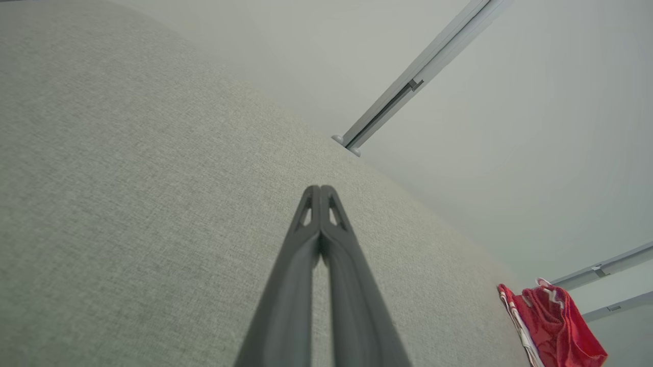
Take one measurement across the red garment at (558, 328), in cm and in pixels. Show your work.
Real span: about 8.1 cm
Edge pixels: (534, 344), (580, 315)
Span in pixels = sqrt((580 - 534)^2 + (344 - 315)^2) = 54 px
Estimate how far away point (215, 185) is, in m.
0.226
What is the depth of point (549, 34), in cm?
53.9
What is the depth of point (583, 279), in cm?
94.7
